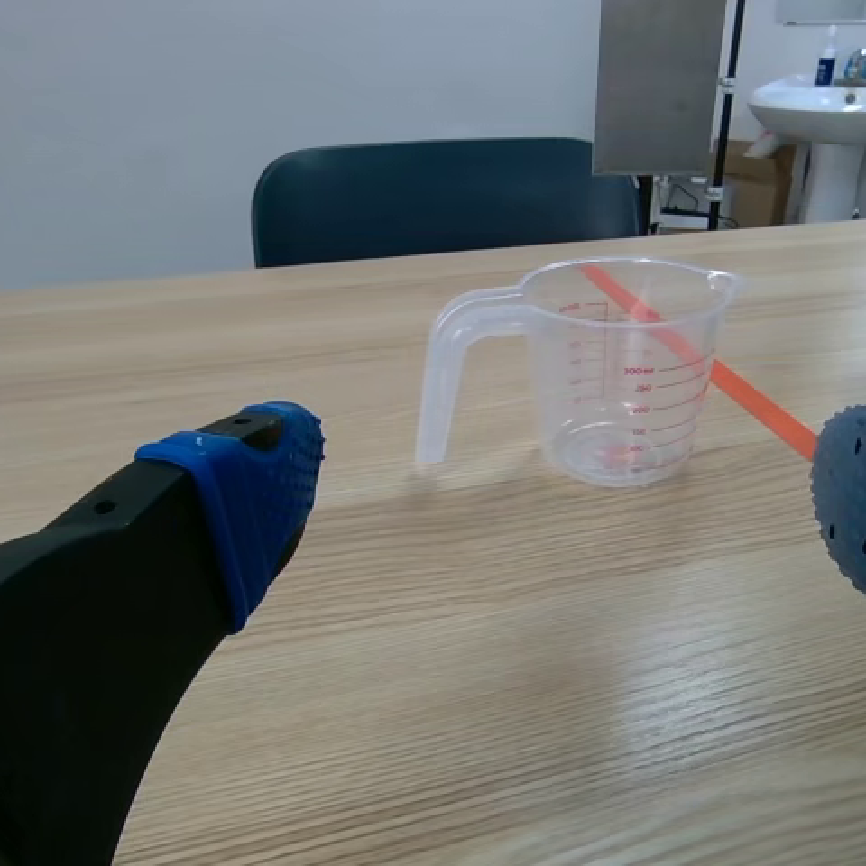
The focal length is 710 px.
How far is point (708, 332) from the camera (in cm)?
29.8
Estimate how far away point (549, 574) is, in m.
0.288
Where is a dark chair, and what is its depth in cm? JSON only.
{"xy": [439, 195], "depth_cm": 79.7}
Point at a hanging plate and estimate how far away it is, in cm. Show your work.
Pixel: (659, 82)
Opposite edges: (598, 83), (715, 90)
Size in the image = sqrt((715 - 598)^2 + (90 - 83)^2) = 117 px
Physical size ≈ 4.6 cm
Depth = focal length * physical size / size in the image = 710 * 4.6 / 117 = 27.9 cm
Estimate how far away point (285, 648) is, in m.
0.255
